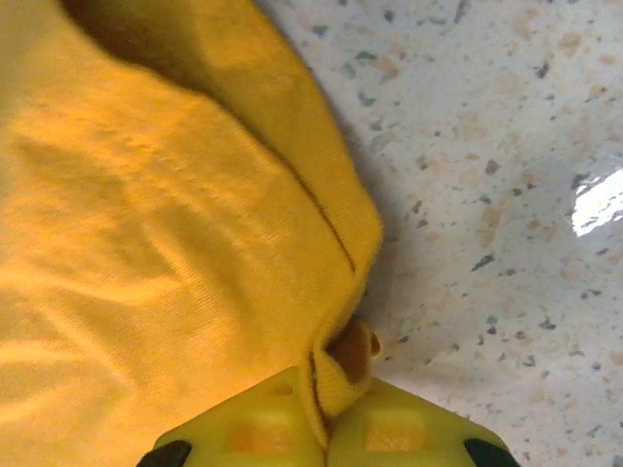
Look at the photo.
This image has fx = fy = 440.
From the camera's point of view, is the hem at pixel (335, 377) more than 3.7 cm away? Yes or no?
yes
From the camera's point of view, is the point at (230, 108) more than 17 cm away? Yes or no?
no
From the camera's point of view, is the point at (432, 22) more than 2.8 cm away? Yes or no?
yes
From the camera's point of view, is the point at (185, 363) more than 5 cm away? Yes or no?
yes
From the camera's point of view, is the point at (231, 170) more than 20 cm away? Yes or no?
no
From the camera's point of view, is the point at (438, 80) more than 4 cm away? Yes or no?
yes
